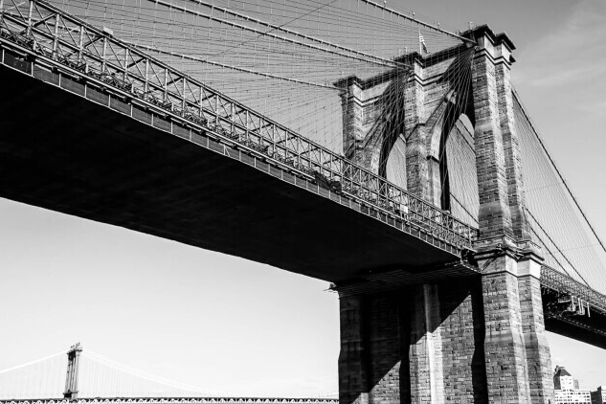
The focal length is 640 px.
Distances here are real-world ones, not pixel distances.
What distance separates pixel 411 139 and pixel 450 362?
16227mm

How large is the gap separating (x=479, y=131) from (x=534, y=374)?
1639cm

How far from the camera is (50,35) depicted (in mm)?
21340

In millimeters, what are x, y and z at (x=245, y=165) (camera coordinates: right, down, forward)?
(-2340, -1505, 27154)

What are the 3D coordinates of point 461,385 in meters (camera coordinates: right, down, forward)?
(10.03, 11.56, 39.27)

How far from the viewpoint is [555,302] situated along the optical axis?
47.5m

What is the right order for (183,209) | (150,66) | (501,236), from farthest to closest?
(501,236), (183,209), (150,66)

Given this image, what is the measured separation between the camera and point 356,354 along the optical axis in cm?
4333

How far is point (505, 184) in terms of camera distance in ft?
137

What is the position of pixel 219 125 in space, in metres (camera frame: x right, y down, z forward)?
(-3.30, -3.03, 26.51)

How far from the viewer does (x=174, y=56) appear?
2859 cm

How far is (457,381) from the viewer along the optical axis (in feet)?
130

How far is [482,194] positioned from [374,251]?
28.6ft

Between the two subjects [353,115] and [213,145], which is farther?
[353,115]

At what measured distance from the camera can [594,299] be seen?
53700mm

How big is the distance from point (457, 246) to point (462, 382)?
28.4ft

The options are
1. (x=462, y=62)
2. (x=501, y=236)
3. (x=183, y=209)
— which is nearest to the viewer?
(x=183, y=209)

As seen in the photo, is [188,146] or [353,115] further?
[353,115]

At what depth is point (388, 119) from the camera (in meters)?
49.4

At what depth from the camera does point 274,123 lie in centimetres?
2899

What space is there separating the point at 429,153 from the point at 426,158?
1.74ft

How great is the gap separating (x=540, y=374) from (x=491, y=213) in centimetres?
1042

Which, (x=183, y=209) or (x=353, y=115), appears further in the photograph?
(x=353, y=115)
